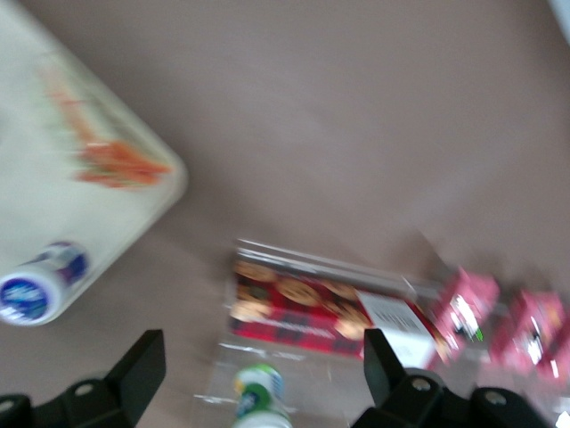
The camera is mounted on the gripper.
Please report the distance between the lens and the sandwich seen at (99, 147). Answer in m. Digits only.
0.362
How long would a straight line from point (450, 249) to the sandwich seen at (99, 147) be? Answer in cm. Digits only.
45.1
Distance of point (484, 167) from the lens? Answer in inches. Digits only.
17.4
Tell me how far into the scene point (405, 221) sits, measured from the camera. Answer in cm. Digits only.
44.6
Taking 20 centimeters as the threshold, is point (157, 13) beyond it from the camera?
Yes
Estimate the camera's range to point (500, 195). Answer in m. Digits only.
0.458
